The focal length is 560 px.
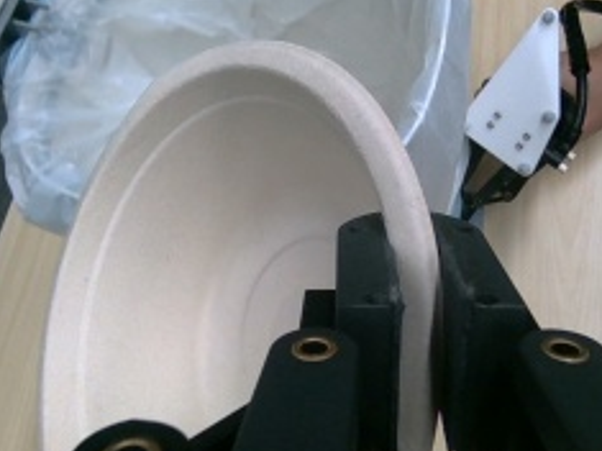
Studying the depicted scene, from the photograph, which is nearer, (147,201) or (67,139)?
(147,201)

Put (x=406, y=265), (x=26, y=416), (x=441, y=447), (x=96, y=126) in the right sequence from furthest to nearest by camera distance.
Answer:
(x=26, y=416), (x=441, y=447), (x=96, y=126), (x=406, y=265)

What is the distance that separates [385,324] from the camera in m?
0.077

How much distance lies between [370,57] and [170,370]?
10.29 inches

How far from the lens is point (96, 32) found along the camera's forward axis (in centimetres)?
30.5

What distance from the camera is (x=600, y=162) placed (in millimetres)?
431

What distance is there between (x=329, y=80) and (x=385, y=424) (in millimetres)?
69

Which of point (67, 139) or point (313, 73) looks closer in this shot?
point (313, 73)

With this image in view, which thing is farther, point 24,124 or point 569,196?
point 569,196

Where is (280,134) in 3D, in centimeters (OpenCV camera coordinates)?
(-0.6, -2.9, 17.8)

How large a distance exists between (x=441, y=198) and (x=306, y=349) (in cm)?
20.7

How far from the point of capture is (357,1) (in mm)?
333

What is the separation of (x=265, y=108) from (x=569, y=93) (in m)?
0.234

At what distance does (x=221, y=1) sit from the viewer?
35.0 cm

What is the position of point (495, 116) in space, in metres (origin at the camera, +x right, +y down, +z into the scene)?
(0.116, -0.065, 0.320)

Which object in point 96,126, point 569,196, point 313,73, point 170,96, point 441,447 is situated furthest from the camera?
point 569,196

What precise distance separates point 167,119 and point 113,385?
0.299ft

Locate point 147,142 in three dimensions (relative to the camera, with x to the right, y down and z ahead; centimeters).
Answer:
(-5.0, -2.8, 19.0)

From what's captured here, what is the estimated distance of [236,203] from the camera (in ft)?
0.646

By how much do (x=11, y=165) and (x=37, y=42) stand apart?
66 millimetres

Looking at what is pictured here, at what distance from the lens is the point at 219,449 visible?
0.068 meters

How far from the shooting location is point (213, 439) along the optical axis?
69 mm

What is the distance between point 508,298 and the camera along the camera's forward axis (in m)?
0.076
